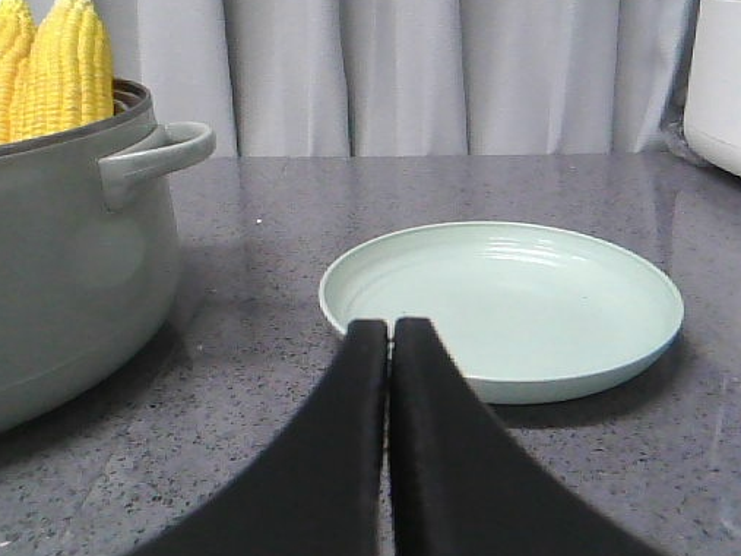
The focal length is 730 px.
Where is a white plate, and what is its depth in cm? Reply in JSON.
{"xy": [545, 315], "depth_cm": 41.9}
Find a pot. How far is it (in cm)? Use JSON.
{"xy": [51, 234], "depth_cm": 30.9}
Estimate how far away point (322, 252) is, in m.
0.54
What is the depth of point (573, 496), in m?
0.07
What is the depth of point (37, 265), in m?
0.30
